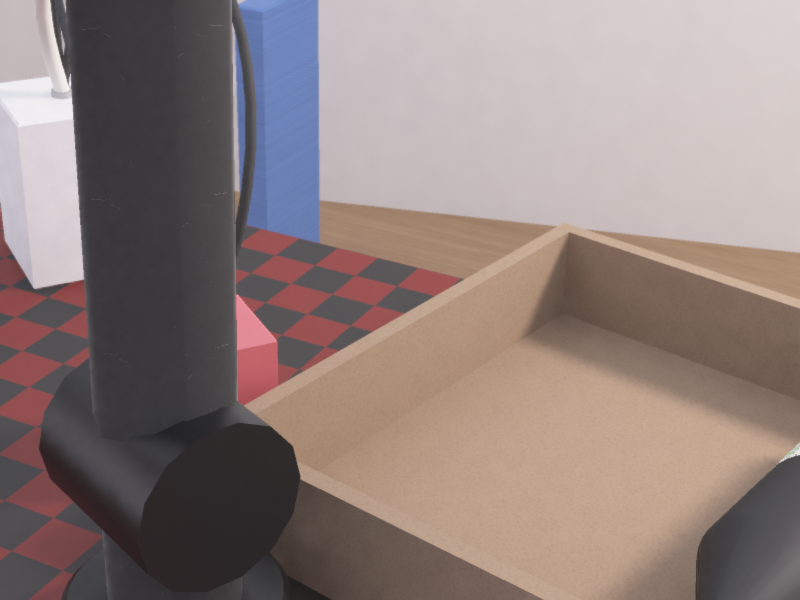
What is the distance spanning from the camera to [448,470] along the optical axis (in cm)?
100.8

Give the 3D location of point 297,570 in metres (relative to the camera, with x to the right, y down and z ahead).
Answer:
(-0.061, 0.162, 0.902)

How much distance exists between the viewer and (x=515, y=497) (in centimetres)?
98.2

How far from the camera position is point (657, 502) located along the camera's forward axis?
3.216ft

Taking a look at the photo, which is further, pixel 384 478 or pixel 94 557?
pixel 384 478

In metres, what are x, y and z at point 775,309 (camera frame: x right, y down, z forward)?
(0.270, 0.007, 1.083)

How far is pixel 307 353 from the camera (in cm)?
115.1

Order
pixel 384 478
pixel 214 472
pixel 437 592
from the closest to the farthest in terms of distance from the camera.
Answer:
1. pixel 214 472
2. pixel 437 592
3. pixel 384 478

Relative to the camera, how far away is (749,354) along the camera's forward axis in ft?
3.645

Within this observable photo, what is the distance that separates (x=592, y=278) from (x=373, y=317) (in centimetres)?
17.6

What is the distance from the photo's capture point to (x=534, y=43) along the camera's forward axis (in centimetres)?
325.8

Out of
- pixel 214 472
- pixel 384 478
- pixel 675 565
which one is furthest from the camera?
pixel 384 478

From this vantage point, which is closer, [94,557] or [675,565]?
[94,557]

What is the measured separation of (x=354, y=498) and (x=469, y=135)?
2.585 meters

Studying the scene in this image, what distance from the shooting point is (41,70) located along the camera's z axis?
355.0cm

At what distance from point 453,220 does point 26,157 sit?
2.314 metres

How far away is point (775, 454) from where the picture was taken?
103.3cm

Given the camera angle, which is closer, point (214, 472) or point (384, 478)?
point (214, 472)

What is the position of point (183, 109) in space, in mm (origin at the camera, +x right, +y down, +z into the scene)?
(-97, -86, 678)

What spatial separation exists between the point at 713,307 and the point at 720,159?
2.238m

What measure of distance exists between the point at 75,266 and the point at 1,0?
2.437m

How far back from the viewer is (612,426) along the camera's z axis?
1.061 meters

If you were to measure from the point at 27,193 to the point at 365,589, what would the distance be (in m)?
0.496
